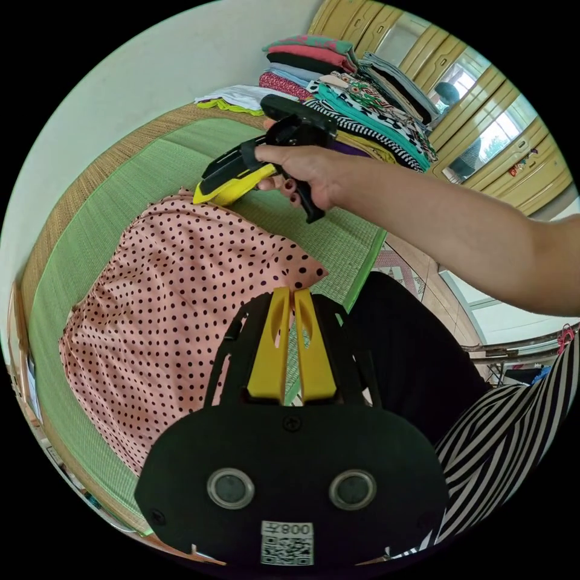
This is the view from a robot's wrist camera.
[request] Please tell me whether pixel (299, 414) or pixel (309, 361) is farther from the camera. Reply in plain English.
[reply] Looking at pixel (299, 414) and pixel (309, 361), the one further back is pixel (309, 361).
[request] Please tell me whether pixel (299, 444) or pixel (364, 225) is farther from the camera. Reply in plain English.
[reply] Looking at pixel (299, 444) and pixel (364, 225), the one further back is pixel (364, 225).
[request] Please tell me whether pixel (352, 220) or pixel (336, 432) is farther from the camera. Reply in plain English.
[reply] Looking at pixel (352, 220) and pixel (336, 432), the one further back is pixel (352, 220).
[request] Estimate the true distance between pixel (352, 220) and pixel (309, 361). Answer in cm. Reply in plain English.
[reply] The distance of pixel (352, 220) from pixel (309, 361) is about 25.6 cm.
